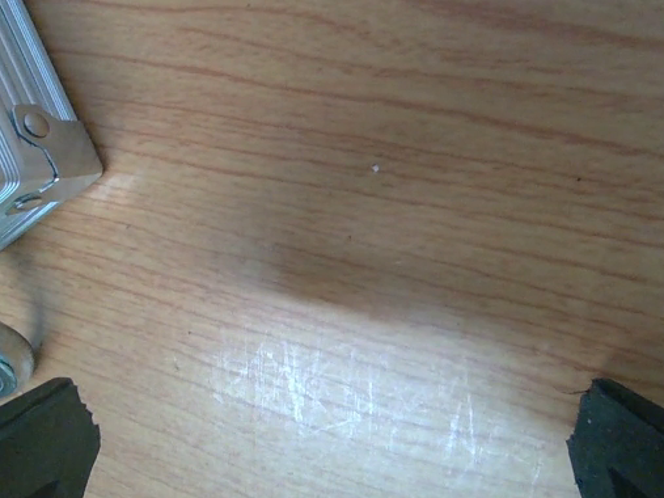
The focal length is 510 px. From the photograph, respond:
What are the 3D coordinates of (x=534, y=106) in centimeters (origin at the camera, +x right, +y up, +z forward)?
(3.7, 2.6, 9.2)

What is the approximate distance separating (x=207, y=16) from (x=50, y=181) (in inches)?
2.11

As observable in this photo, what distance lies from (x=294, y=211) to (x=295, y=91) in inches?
1.04

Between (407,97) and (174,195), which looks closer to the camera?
(407,97)

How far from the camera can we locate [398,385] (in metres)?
0.114

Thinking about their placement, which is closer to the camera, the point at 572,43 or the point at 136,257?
the point at 572,43

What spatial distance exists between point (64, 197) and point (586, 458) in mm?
132

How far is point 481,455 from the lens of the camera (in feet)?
0.360

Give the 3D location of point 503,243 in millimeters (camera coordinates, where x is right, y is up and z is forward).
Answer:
(33, 1, 99)

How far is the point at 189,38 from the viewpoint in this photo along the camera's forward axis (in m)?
0.117

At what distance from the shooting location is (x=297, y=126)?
0.111 meters

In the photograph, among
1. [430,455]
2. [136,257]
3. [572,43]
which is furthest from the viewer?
[136,257]

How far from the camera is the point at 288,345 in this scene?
4.83 inches

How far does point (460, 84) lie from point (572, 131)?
0.022 metres

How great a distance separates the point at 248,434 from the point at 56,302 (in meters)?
0.070

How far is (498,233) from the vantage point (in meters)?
0.099

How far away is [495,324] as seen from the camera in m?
0.103

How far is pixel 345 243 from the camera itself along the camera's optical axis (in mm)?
112

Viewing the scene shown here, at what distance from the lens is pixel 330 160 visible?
4.30 inches

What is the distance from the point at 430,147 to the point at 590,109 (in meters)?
0.029

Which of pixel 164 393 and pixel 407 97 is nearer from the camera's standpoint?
pixel 407 97

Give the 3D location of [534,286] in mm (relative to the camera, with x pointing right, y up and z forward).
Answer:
(39, -7, 99)

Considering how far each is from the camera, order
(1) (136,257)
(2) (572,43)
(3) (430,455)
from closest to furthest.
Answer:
(2) (572,43), (3) (430,455), (1) (136,257)
